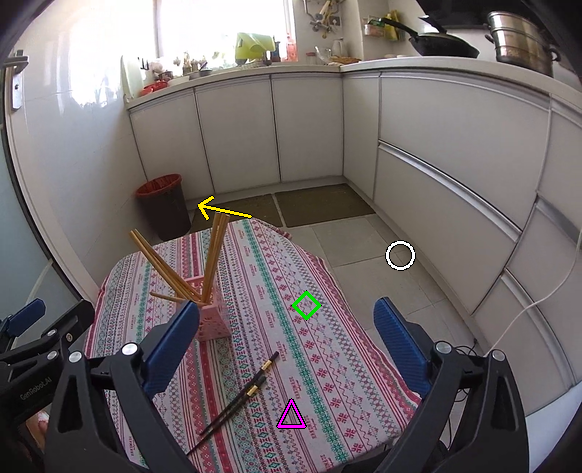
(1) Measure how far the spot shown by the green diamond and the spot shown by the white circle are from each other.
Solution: 639 mm
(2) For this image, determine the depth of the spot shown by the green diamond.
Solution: 426 mm or so.
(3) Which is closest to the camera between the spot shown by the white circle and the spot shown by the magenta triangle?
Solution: It looks like the spot shown by the magenta triangle is nearer.
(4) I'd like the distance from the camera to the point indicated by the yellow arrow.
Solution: Somewhere near 1320 mm.
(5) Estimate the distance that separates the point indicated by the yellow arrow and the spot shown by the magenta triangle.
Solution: Best guess: 1289 mm.
